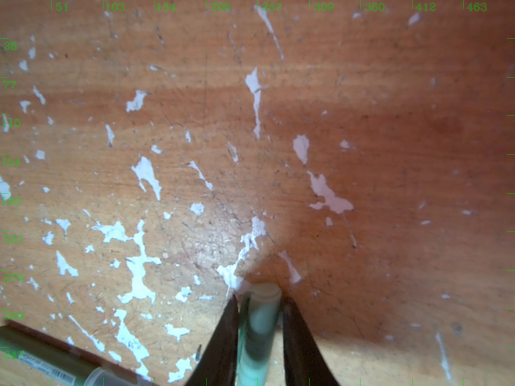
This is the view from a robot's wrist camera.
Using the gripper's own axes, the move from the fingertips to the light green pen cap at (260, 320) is 0 millimeters right, 0 millimeters down and 4 millimeters back.
